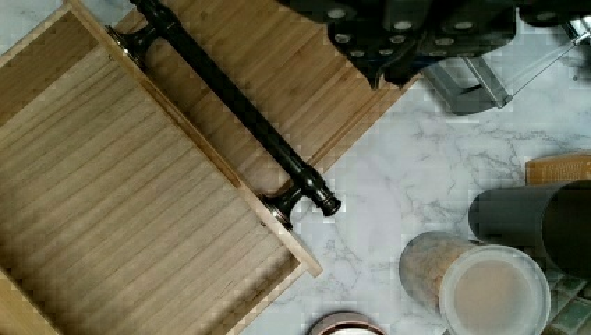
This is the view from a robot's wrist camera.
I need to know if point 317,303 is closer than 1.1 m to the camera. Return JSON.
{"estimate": true}

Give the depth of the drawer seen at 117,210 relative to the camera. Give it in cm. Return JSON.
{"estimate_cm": 49.9}

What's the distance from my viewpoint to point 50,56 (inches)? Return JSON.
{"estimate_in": 18.1}

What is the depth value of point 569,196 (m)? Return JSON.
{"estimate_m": 0.385}

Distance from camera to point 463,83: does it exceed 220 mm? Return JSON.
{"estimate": true}

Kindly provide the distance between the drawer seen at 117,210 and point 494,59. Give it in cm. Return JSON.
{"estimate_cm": 46.0}

